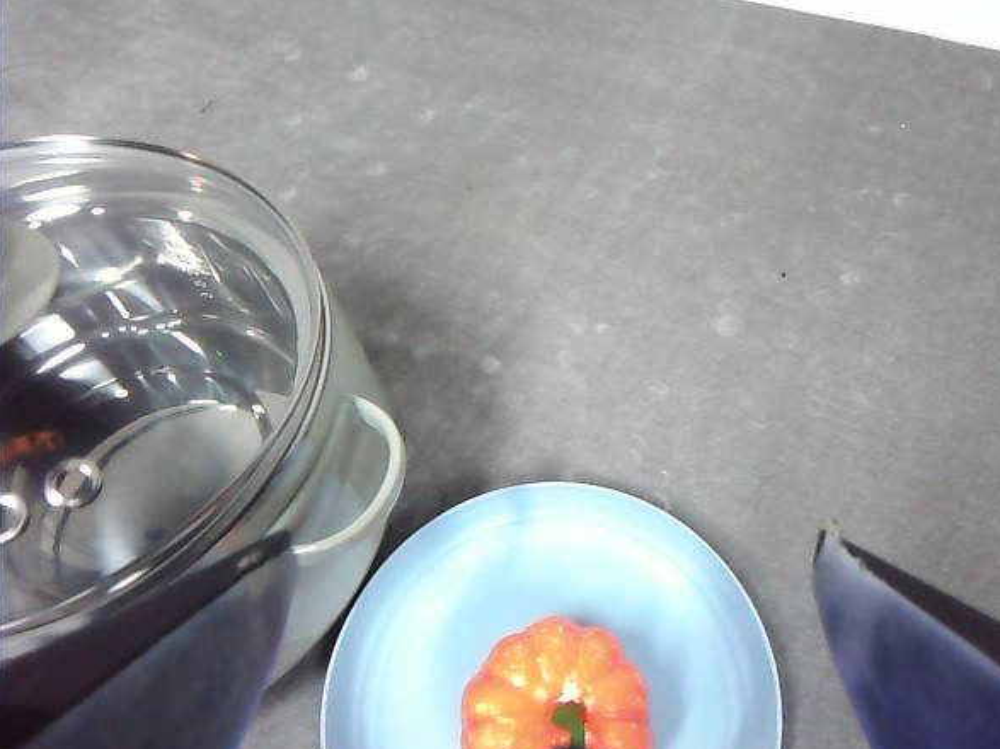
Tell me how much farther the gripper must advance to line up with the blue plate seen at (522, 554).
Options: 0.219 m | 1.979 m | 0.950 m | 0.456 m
0.219 m
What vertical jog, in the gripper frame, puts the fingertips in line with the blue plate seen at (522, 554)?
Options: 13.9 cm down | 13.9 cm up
13.9 cm down
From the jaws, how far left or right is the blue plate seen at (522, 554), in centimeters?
1.7 cm to the left
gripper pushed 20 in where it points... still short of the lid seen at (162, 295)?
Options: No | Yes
No
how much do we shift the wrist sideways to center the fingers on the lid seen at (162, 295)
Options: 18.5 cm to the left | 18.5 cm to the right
18.5 cm to the left
